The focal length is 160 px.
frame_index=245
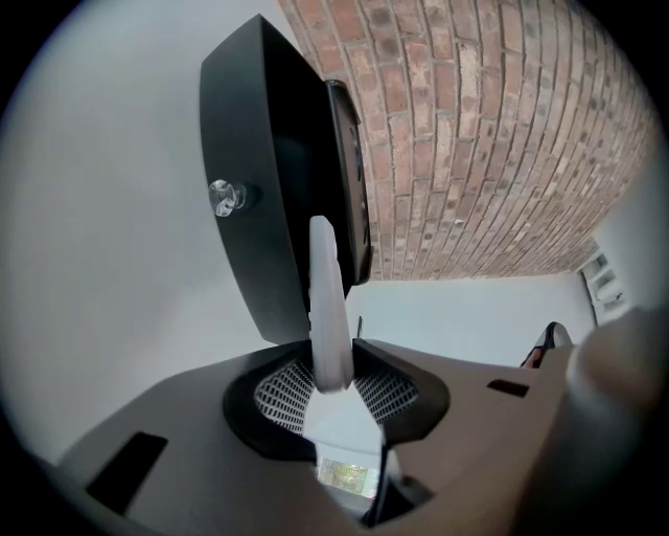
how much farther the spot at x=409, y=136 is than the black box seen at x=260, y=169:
24.5 cm
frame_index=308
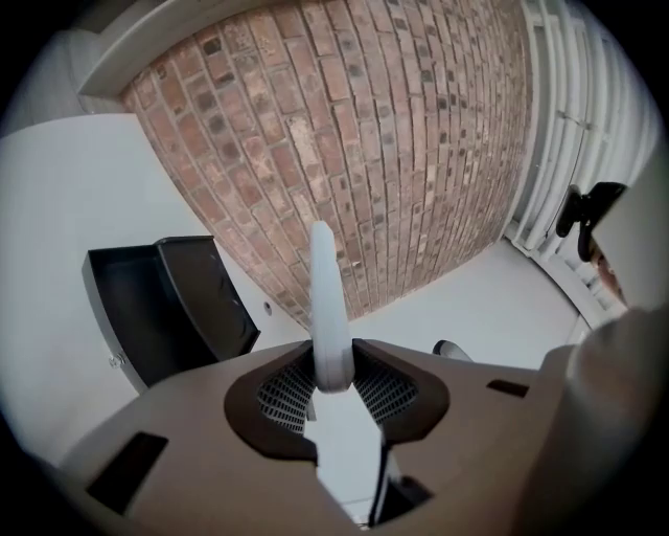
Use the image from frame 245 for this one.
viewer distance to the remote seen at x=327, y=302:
10.7 cm
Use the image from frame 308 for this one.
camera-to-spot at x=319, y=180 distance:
40.0 cm
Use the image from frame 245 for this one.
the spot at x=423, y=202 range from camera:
46.7 cm
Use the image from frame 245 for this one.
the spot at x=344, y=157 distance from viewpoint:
14.2 cm
